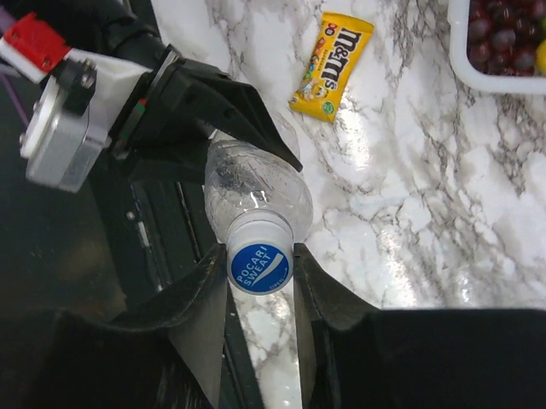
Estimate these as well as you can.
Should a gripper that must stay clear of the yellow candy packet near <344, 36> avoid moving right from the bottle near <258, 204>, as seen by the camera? yes
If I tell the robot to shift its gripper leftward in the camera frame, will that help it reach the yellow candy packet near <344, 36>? no
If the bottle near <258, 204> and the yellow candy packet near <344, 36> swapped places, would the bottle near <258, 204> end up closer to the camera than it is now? no
